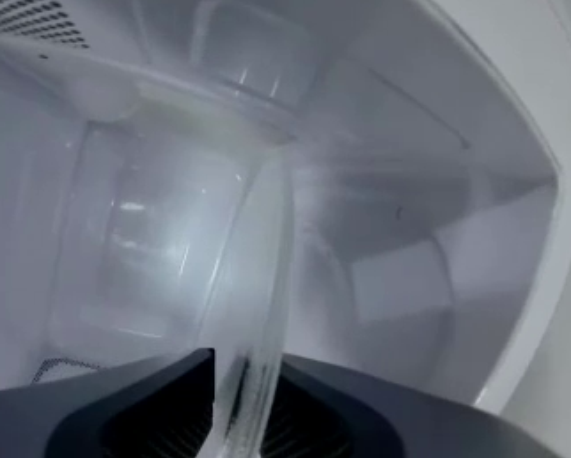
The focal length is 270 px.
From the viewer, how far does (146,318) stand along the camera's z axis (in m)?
0.27

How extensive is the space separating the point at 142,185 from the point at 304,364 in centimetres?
24.0

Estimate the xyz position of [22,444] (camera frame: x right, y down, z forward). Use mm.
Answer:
(-53, 47, 30)

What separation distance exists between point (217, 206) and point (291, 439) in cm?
23.7

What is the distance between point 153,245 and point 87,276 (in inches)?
3.12

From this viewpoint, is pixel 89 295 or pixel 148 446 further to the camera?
pixel 89 295

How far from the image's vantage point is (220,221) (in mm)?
284

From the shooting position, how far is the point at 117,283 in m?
0.25

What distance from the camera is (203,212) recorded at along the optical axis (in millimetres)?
277

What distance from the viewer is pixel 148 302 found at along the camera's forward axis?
266 mm

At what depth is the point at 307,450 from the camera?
0.07 m

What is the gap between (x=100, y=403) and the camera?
5.2cm

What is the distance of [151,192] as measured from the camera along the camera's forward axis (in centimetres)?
25.4

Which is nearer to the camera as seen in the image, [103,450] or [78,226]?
[103,450]

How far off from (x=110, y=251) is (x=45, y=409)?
0.774ft

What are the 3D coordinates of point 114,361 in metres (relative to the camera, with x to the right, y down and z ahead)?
(-0.192, 0.155, 0.250)
